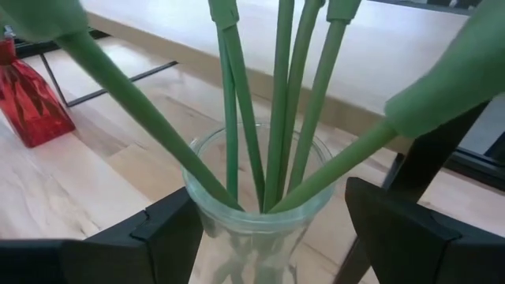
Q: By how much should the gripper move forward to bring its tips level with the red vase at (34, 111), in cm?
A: Approximately 17.5 cm.
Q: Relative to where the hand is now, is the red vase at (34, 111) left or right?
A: From what I can see, left.
